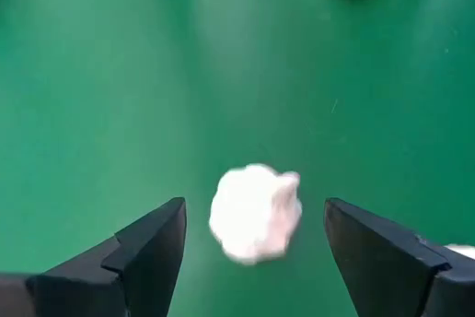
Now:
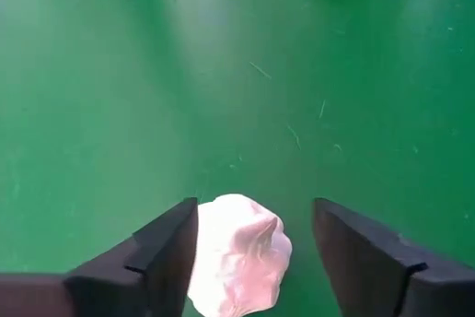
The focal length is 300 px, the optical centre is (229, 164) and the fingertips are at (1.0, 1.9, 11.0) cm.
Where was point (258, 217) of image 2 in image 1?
[279, 180]
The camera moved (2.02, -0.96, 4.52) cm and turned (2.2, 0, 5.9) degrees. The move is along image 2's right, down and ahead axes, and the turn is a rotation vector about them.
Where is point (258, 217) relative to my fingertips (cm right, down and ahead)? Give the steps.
Match in image 1: (279, 180)
Lens distortion: small
Corrected for the turn = (279, 180) rotated by (-2.2, 0, -5.9) degrees = (281, 186)
Parallax in y = 186 − 217 = -31 px
Pixels from centre = 186 − 164 = 22 px
Depth = (focal length × move down − pixels from centre × move ahead) ÷ parallax = (300 × (-0.96) − 22 × 4.52) ÷ (-31) = (-288 − 99.44) ÷ (-31) = -387.44 ÷ (-31) = 12.5 cm
Right of the camera = (x − centre x) × depth ÷ focal length = (258 − 229) × 12.5 ÷ 300 = 1.2 cm
Down from the camera = (y − centre y) × depth ÷ focal length = (217 − 164) × 12.5 ÷ 300 = 2.2 cm
Offset = (right, down, depth) − fingertips = (1.2, 2.2, 12.5) − (1.0, 1.9, 11.0) = (0.2, 0.3, 1.5) cm
Between the fingers? maybe
